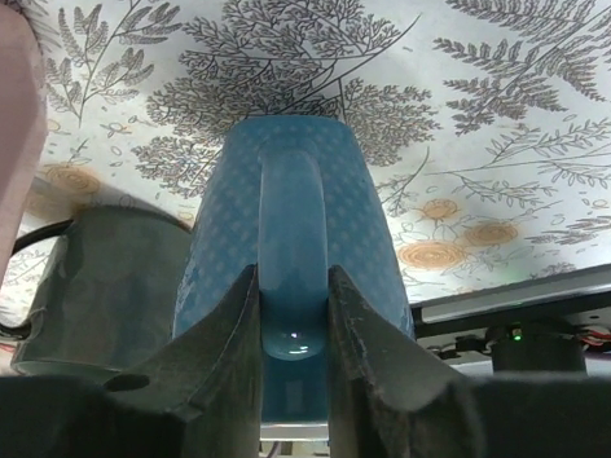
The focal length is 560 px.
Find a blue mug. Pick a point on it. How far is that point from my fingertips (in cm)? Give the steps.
Where the fingertips would meet: at (294, 273), depth ~ 14.9 cm
Blue mug: at (290, 216), depth ~ 12.8 cm
Forward = object depth - fingertip depth = 12.8 - 14.9 = -2.1 cm
Right of the fingertips ~ -0.1 cm
Down from the fingertips ~ -1.5 cm
Distance = sqrt(forward**2 + right**2 + down**2) = sqrt((-2.1)**2 + (-0.1)**2 + (-1.5)**2) = 2.6 cm
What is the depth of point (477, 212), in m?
0.280
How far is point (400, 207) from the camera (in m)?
0.282
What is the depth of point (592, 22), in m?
0.170
